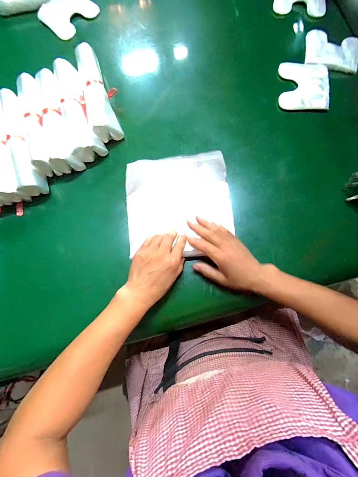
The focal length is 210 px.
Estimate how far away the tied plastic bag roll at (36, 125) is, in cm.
43.0
